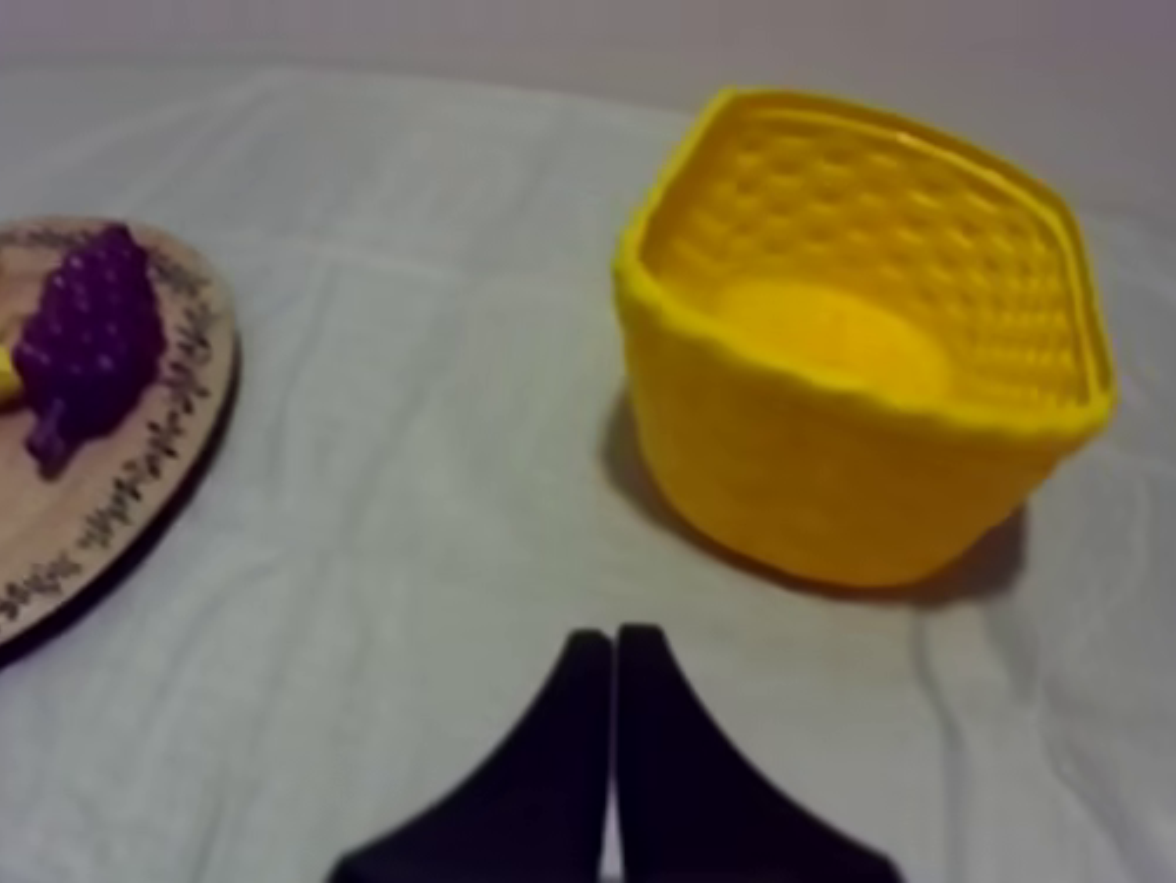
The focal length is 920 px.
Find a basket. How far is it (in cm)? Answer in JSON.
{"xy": [956, 329], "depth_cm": 44.1}
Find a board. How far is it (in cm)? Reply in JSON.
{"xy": [62, 529], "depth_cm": 29.7}
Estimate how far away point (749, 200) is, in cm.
43.7
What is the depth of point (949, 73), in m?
0.57
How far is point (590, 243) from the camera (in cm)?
48.0
